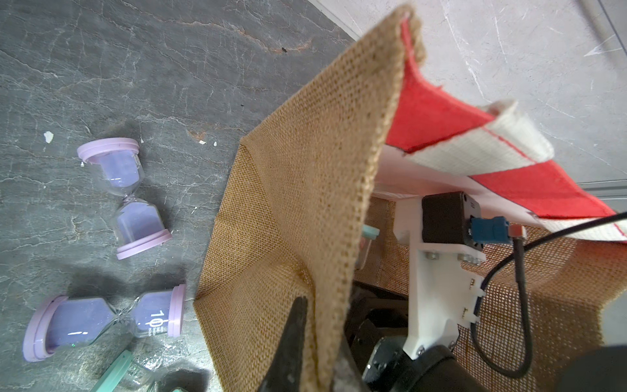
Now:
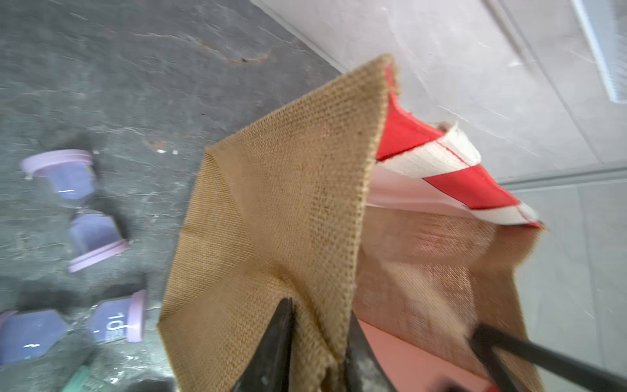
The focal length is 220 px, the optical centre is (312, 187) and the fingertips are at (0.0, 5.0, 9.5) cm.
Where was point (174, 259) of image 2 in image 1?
[209, 244]
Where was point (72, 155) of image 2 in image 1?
[122, 144]
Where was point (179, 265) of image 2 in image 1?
[214, 249]
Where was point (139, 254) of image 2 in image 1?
[179, 245]
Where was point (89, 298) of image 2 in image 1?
[133, 286]
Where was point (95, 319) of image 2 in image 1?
[138, 311]
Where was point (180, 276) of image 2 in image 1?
[214, 260]
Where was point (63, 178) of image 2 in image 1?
[113, 166]
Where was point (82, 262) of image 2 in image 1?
[128, 250]
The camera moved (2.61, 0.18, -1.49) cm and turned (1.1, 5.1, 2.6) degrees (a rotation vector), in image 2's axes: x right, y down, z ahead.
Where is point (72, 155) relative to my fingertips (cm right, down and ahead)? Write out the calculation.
Same point in image 1: (122, 144)
Lens distortion: small
With the camera's turn undone = (122, 144) rotated by (-1.1, -5.1, -2.6) degrees = (84, 155)
Disparity in x = 84 - 72 = 12 px
Pixels from centre = 84 - 312 = -228 px
Depth = (focal length × move right - pixels from centre × move ahead) / disparity = (220 × 2.61 - (-228) × (-1.49)) / 12 = (574.2 - 339.72) / 12 = 234.48 / 12 = 19.5 cm
Right of the camera ≈ -21.4 cm
Down from the camera ≈ -2.6 cm
Offset = (right, down, depth) - fingertips = (-21.4, -2.6, 19.5) - (0.0, 5.0, 9.5) = (-21.4, -7.6, 10.0) cm
Between the fingers? no
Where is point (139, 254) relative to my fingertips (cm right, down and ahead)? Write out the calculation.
Same point in image 1: (179, 245)
Lens distortion: small
With the camera's turn undone = (179, 245) rotated by (-1.1, -5.1, -2.6) degrees = (153, 260)
Disparity in x = 153 - 139 = 14 px
Pixels from centre = 153 - 312 = -159 px
Depth = (focal length × move right - pixels from centre × move ahead) / disparity = (220 × 2.61 - (-159) × (-1.49)) / 14 = (574.2 - 236.91) / 14 = 337.29 / 14 = 24.1 cm
Right of the camera ≈ -19.1 cm
Down from the camera ≈ 6.9 cm
Offset = (right, down, depth) - fingertips = (-19.1, 6.9, 24.1) - (0.0, 5.0, 9.5) = (-19.1, 1.9, 14.6) cm
Between the fingers? no
